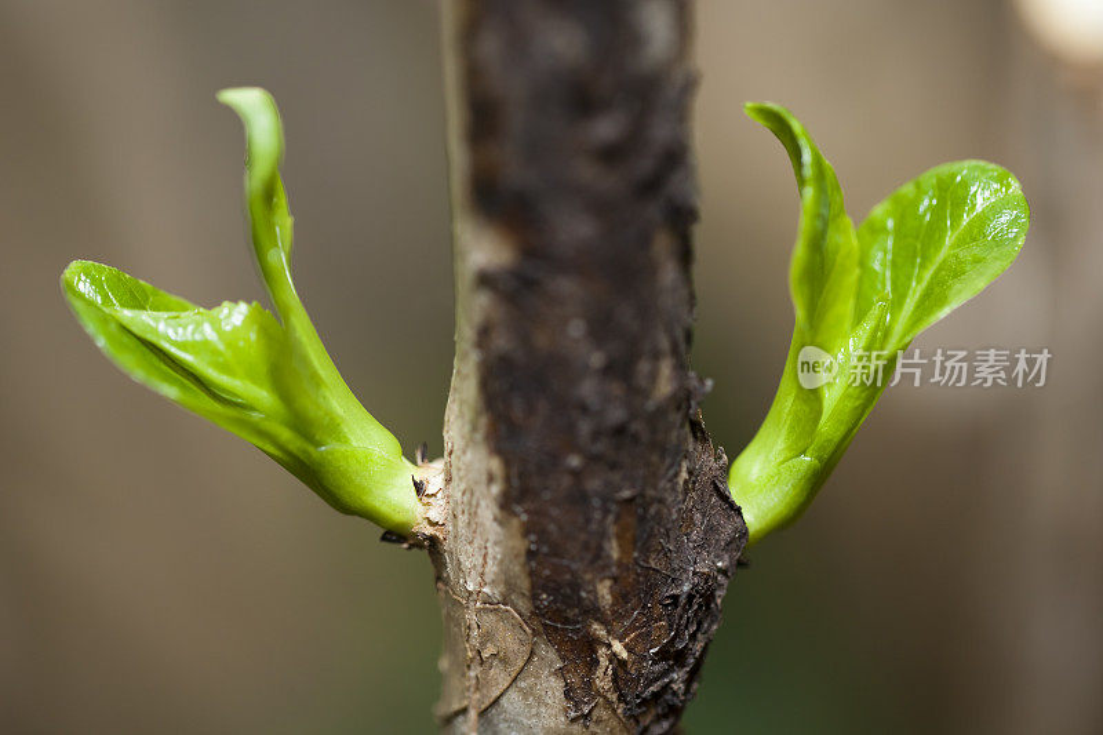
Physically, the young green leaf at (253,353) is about 2.7 cm in length.
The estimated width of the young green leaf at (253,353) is 0.9 cm.
